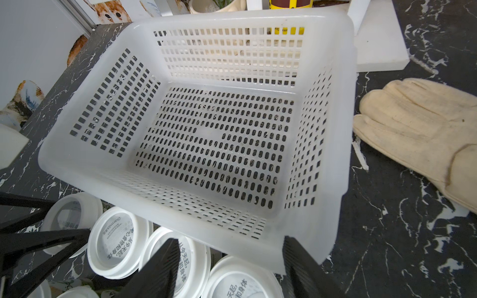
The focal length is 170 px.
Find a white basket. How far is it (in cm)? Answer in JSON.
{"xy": [242, 80], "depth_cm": 30.1}
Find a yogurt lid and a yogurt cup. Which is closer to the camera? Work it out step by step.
Yogurt lid: pixel (237, 278), depth ≈ 14.4 cm
Yogurt cup: pixel (121, 231), depth ≈ 18.8 cm
Depths: 14.4 < 18.8
Answer: yogurt lid
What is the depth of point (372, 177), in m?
0.214
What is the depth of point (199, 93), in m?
0.333
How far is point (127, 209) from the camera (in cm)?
15.5
